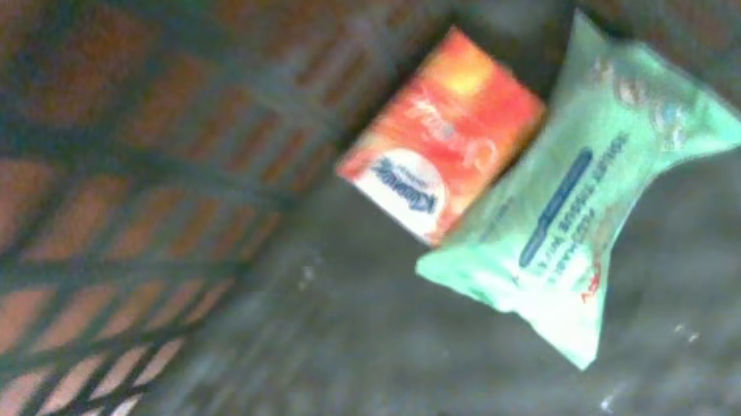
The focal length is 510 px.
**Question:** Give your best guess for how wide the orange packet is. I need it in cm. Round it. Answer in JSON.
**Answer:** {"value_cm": 5}

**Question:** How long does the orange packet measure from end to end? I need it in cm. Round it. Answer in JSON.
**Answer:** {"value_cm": 8}

